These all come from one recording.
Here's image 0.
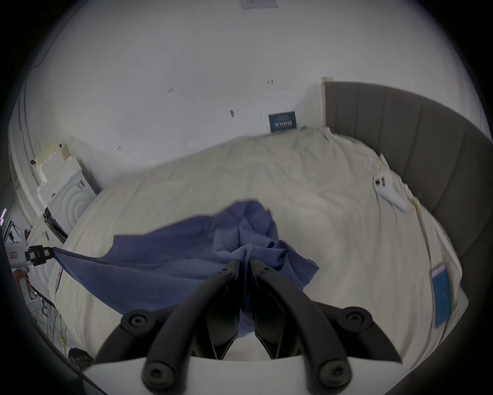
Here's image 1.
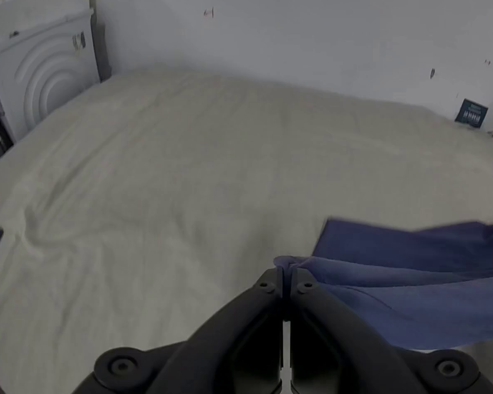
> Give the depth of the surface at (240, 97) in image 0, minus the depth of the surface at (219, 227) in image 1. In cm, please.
37.3
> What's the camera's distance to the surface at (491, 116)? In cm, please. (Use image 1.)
65.9
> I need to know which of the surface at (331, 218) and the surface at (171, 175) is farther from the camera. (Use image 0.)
surface at (171, 175)
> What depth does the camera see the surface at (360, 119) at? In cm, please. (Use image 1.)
64.6
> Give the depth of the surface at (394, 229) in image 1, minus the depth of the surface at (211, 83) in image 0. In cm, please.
-32.3
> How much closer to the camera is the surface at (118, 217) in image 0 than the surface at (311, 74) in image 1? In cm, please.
33.9
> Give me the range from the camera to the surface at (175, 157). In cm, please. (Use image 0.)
97.1
